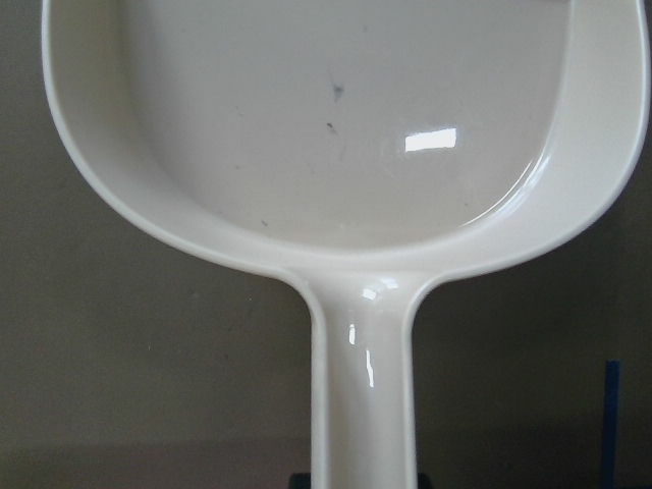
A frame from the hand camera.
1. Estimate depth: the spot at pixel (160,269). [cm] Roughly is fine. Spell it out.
Twenty-seven centimetres.
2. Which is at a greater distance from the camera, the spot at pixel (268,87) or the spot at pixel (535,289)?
The spot at pixel (535,289).
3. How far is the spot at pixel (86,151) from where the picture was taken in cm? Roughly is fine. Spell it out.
Seventeen centimetres.
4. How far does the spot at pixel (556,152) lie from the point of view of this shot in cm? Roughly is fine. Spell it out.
Twenty-one centimetres.
